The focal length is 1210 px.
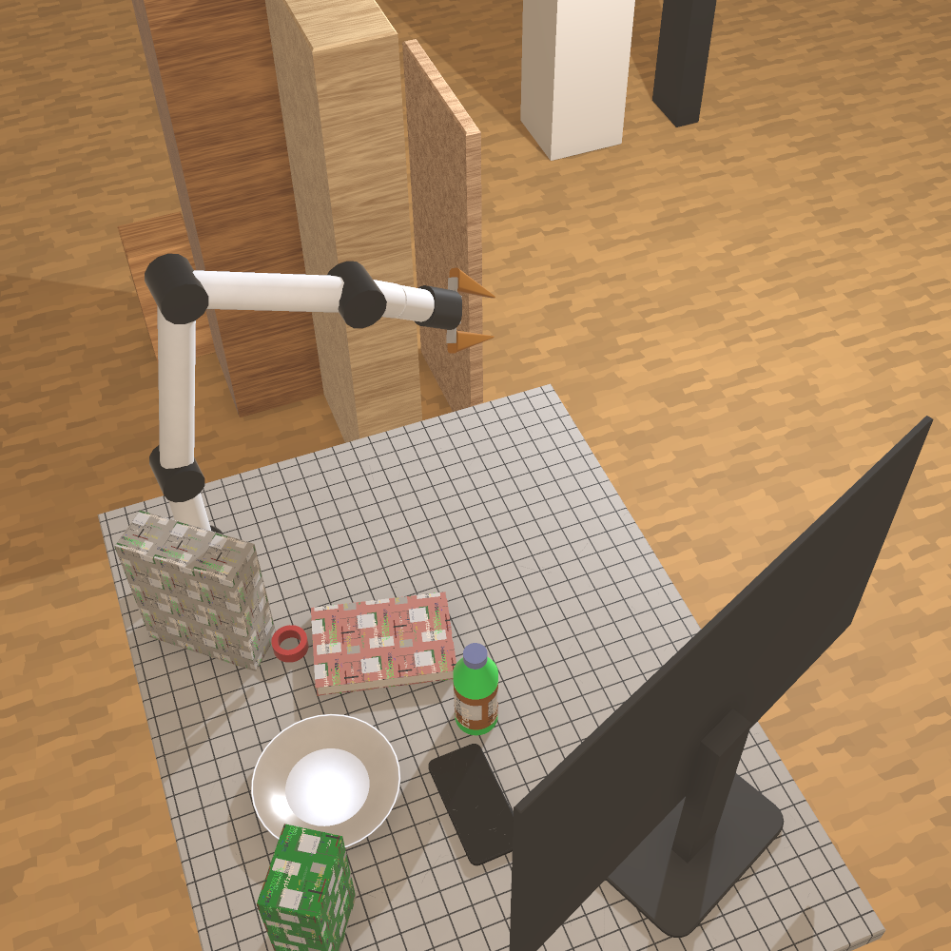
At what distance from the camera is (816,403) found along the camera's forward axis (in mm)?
3170

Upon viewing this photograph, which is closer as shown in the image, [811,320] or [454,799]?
[454,799]

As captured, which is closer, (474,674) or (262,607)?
(474,674)

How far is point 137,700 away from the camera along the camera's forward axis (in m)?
2.61

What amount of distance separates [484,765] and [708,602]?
1.33 m

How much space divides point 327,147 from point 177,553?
3.334ft

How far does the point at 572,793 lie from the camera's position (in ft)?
3.37

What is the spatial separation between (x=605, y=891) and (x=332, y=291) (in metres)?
0.79

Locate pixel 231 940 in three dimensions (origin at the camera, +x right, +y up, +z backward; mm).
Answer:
(-285, -543, -1409)

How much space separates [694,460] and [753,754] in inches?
61.05

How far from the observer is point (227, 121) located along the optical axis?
2529 mm

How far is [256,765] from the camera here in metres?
1.53

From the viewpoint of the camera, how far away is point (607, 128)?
152.66 inches

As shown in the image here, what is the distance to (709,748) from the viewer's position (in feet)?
4.12

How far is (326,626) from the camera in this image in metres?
1.67

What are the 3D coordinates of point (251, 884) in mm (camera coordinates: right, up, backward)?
(-270, -493, -1452)

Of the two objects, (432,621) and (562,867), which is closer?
(562,867)
